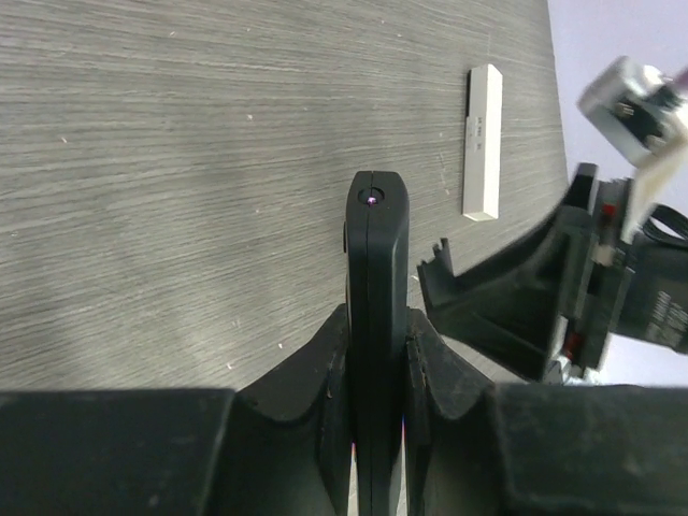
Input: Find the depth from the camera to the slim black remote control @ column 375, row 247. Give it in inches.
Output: 3.5 inches
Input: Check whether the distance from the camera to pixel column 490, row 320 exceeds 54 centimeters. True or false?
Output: false
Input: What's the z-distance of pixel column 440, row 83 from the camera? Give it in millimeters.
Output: 420 millimeters
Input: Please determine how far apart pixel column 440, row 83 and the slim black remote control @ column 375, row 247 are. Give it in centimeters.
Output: 37.6 centimeters
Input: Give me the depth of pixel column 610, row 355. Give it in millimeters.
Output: 742 millimeters
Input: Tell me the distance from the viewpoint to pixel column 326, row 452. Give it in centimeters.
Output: 6.9 centimeters
